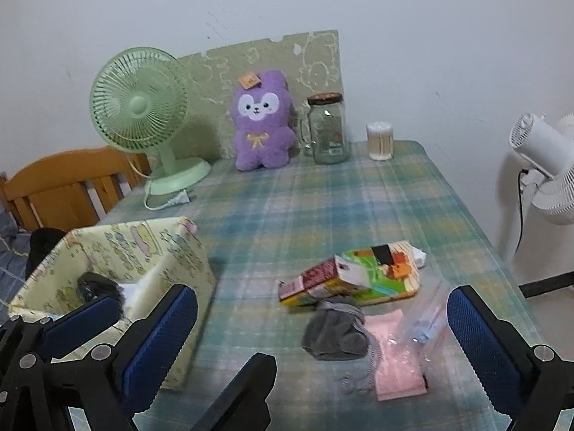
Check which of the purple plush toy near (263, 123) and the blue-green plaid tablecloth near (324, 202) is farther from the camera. My answer is the purple plush toy.
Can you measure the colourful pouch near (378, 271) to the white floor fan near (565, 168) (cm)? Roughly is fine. It comes to 57 centimeters.
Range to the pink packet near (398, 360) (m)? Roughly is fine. 0.22 meters.
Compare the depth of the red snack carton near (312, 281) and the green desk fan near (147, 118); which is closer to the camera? Going with the red snack carton.
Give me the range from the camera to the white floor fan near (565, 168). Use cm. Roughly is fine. Estimated at 52 centimeters.
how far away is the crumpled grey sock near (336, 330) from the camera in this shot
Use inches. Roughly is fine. Roughly 9 inches from the viewpoint.
